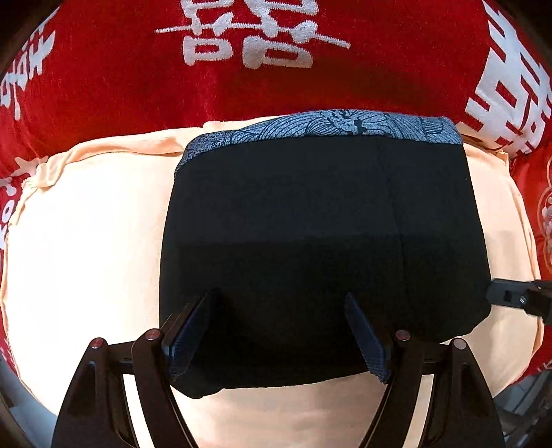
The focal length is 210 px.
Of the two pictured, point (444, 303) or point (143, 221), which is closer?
point (444, 303)

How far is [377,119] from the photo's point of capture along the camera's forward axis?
0.127 m

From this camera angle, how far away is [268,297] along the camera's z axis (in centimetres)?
10.9

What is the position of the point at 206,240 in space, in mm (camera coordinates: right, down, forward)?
(-42, 3, 122)

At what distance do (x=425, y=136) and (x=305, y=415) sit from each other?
254 millimetres

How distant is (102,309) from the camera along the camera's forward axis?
154 millimetres

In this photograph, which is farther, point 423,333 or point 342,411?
point 342,411

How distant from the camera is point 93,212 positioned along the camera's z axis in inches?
7.07

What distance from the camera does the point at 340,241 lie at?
11.4cm

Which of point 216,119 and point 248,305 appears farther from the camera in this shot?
point 216,119

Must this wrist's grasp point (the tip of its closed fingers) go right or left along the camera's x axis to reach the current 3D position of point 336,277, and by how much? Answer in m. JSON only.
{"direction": "right", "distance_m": 0.032}

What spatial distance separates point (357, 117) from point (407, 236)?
9.0 centimetres

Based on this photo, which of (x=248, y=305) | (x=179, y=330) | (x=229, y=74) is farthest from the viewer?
(x=229, y=74)

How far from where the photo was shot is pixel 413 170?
0.388ft

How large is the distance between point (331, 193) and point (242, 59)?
0.141m

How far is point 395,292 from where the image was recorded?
10.4 centimetres

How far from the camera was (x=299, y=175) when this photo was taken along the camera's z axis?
12.6 cm

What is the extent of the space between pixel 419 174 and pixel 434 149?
36 millimetres

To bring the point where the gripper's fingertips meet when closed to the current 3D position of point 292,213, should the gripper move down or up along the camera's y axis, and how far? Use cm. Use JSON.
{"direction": "up", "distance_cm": 4.7}

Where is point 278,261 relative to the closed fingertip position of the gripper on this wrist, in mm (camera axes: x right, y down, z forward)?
(1, -20, -17)

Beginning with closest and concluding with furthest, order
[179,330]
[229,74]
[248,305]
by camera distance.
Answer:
[179,330]
[248,305]
[229,74]

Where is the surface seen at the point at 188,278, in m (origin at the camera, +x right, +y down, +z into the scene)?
(-0.052, 0.026, 0.117)

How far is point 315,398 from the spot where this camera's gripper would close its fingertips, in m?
0.111

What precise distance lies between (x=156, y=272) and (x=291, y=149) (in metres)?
0.155

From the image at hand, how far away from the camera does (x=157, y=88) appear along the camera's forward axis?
15.2 centimetres

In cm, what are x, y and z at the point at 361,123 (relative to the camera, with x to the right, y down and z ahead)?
(6.0, -7.8, 12.7)

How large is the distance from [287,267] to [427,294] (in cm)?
8.8
